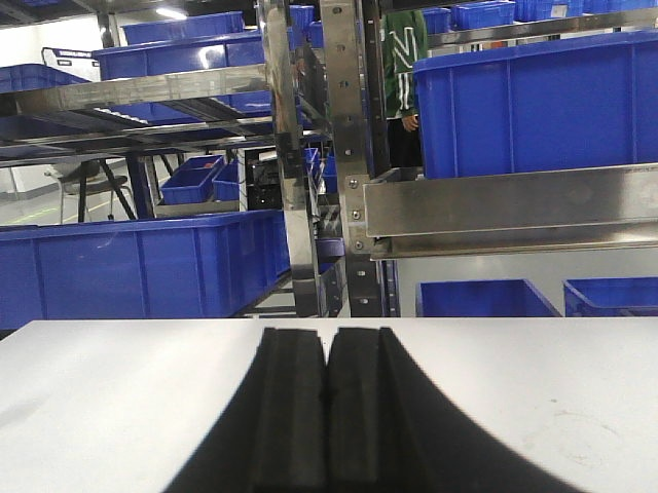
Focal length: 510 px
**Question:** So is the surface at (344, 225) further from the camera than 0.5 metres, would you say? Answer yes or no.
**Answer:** Yes

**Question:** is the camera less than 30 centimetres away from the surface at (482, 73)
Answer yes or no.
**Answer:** No

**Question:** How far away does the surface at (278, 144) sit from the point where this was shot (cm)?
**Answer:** Roughly 75.9 centimetres

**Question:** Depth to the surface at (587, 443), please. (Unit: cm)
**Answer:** Roughly 41.9 centimetres

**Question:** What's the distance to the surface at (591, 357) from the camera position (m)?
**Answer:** Roughly 0.538 metres

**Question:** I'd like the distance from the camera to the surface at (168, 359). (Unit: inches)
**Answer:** Roughly 24.6 inches

